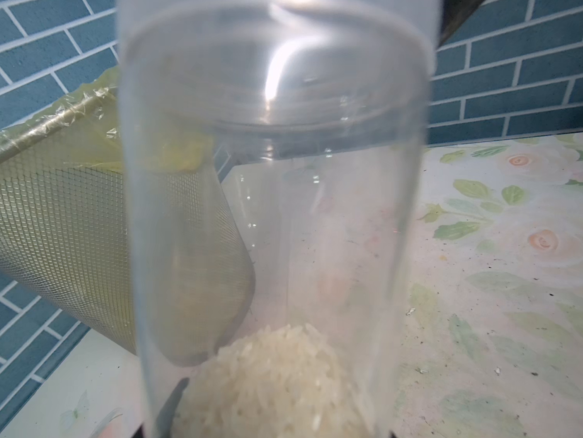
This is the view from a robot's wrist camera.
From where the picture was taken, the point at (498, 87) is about 49.2 centimeters away.
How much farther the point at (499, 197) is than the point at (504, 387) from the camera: 15.5 centimeters.
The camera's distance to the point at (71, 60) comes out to 43.0 centimeters.
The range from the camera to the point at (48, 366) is 40.1 centimeters.
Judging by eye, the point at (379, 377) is 25.7 centimeters from the camera.
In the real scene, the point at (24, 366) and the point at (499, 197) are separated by 76.6 centimeters, point to point.
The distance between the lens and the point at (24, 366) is 37.3 centimeters.
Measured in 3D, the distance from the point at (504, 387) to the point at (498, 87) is 45.6 centimeters.
